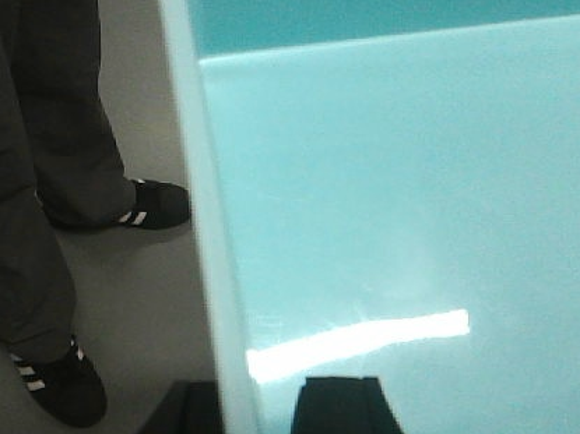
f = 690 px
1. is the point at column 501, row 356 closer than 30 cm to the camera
Yes
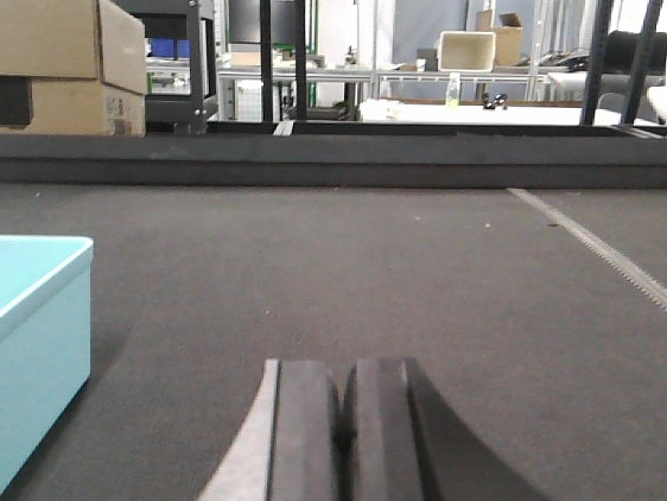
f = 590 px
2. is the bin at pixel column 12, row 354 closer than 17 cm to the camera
No
